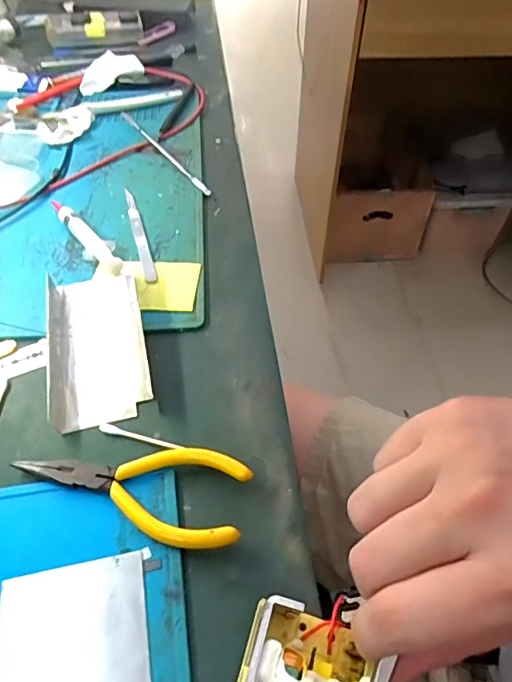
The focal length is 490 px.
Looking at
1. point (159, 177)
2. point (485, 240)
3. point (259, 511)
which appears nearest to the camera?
point (259, 511)

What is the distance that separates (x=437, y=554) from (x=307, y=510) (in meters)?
0.403

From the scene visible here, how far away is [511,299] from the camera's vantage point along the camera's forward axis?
4.694ft

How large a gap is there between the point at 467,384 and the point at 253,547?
1.155 meters

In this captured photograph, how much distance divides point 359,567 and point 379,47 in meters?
1.098

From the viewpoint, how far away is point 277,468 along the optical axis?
0.280 meters

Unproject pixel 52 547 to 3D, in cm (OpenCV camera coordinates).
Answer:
(-10.4, 10.5, 25.2)

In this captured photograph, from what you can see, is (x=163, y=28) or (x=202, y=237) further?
(x=163, y=28)

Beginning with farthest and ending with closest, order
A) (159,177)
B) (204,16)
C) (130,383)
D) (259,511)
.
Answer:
1. (204,16)
2. (159,177)
3. (130,383)
4. (259,511)

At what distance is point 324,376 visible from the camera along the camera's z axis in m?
1.261

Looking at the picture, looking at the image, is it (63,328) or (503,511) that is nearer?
(503,511)

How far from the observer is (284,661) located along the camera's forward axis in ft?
0.648

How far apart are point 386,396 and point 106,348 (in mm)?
1015

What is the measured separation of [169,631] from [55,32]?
2.388 ft

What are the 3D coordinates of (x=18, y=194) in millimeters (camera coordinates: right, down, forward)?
(-213, -132, 443)

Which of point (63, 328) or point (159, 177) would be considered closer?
point (63, 328)

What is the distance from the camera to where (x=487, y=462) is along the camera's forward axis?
0.540 ft

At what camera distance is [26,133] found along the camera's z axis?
1.672 ft

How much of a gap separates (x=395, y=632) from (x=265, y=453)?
0.444 feet

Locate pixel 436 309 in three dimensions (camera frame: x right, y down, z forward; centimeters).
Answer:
(50.6, -8.8, 138.1)

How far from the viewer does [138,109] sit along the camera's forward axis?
0.551 m

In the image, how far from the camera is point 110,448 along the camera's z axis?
0.288 metres

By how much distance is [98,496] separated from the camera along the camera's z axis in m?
0.267
